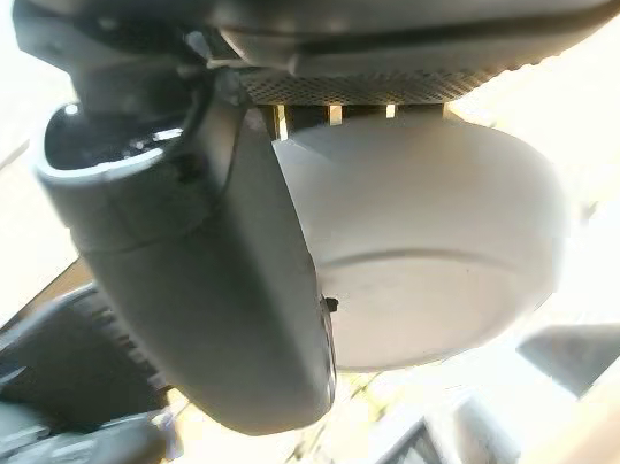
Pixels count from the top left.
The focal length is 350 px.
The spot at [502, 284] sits 0.12 m from the camera.
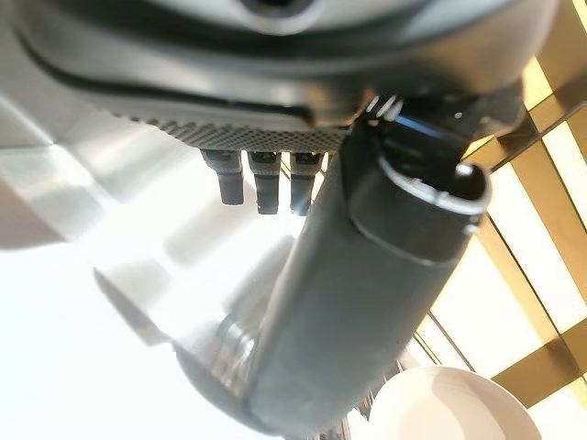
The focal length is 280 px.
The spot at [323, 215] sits 0.06 m from the camera.
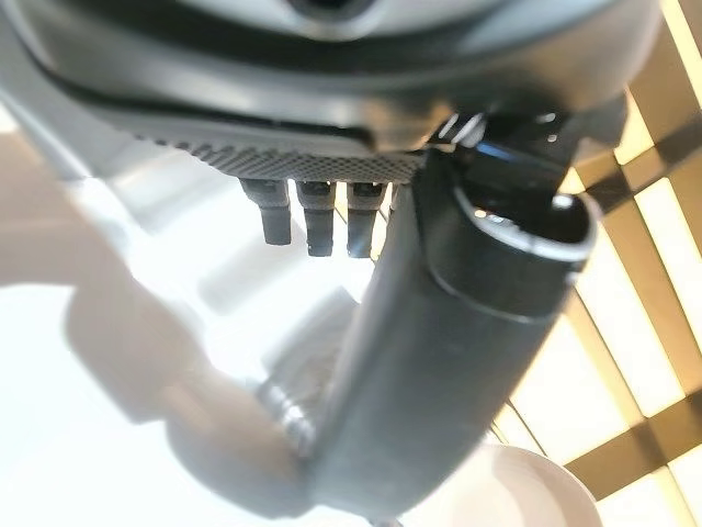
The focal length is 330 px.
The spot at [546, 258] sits 0.05 m from the camera.
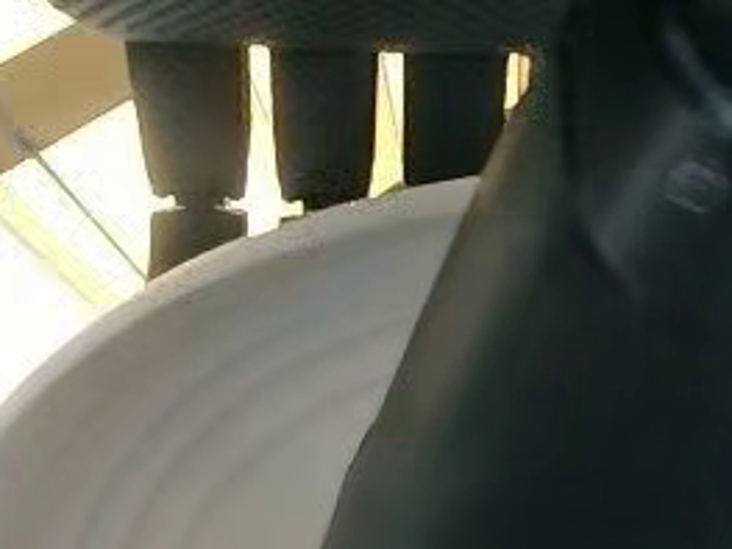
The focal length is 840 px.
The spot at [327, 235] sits 0.11 m from the camera.
